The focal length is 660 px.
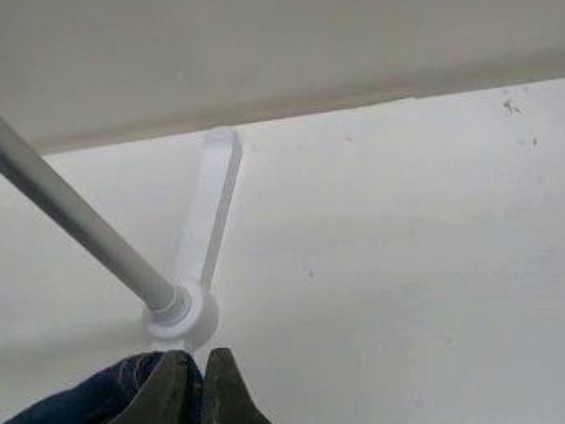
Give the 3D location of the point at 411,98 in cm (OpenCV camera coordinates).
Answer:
(11.3, -9.9, 60.3)

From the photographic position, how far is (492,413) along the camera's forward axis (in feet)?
1.405

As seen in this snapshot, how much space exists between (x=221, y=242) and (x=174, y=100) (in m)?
0.163

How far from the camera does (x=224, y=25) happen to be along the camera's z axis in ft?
1.868

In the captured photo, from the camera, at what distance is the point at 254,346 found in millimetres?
506

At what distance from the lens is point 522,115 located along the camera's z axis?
1.822 ft

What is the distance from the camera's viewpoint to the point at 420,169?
1.822ft

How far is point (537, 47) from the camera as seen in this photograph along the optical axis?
557mm

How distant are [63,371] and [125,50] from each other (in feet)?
0.965

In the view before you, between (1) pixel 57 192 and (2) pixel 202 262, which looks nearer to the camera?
(1) pixel 57 192

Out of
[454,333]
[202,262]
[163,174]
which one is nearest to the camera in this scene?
[454,333]

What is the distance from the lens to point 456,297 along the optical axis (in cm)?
48.2

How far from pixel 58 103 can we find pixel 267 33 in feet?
0.782

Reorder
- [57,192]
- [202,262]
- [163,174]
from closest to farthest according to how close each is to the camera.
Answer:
[57,192] < [202,262] < [163,174]

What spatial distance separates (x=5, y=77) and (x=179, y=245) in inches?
10.23

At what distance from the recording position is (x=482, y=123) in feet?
1.845

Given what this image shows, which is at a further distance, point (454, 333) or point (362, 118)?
point (362, 118)

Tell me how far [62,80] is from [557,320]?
488 millimetres

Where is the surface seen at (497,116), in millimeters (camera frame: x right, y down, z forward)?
(175, -76, 562)

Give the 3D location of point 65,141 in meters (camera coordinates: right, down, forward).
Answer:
(-0.239, -0.077, 0.713)

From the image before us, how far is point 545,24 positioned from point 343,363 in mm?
305

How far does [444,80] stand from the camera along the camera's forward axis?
1.942 feet

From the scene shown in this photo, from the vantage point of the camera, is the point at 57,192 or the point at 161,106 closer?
the point at 57,192
